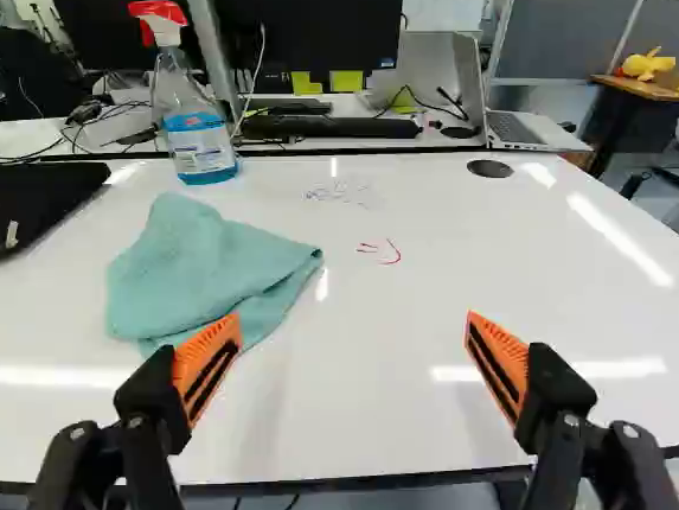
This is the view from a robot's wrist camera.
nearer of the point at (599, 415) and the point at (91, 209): the point at (599, 415)
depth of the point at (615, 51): 134cm
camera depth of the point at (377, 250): 38cm
